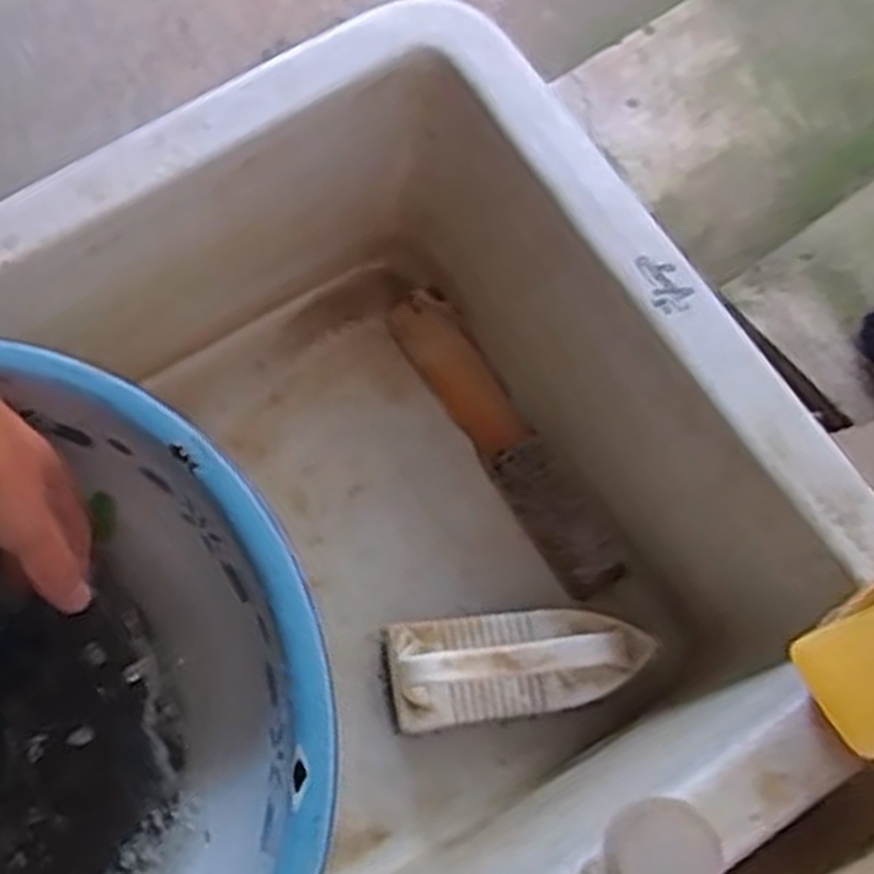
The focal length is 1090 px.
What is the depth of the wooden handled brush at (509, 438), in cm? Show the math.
Edges: (403, 294), (609, 587)
Physical span parallel to the image plane ≈ 21.2 cm
Span in the image = √((609 - 403)² + (587 - 294)²) = 358 px
Distance = focal length · physical span / span in the image = 1090 · 21.2 / 358 = 64.5 cm
